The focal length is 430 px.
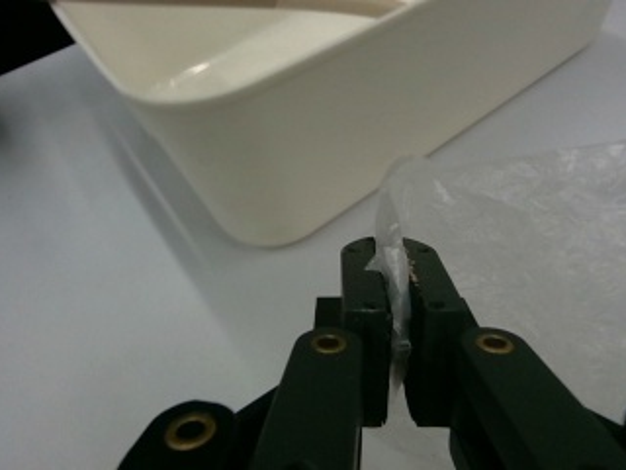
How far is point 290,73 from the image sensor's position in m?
0.129

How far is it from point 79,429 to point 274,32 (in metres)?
0.277

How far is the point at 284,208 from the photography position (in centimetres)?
17.8

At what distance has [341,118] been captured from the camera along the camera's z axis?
0.513 ft

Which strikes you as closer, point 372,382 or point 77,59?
point 372,382

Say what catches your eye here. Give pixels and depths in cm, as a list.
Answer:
- plastic bag (615, 226): 17.3 cm

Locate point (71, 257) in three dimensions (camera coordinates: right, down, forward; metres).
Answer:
(-0.124, 0.012, 0.227)

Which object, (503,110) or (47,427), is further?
(503,110)

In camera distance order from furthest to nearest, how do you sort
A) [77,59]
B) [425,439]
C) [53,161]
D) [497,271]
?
[77,59] → [53,161] → [497,271] → [425,439]

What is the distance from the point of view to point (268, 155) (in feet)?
0.495

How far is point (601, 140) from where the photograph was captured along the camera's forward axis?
0.201 m

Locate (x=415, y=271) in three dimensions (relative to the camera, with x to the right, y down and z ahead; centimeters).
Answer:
(2.1, 0.7, 8.7)

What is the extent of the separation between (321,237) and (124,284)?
9.7cm

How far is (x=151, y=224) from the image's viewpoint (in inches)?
9.06

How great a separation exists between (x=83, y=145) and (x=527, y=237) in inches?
10.60

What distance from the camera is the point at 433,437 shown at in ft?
0.440

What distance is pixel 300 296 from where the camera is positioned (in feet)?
0.612

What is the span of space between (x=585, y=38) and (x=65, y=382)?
318 mm
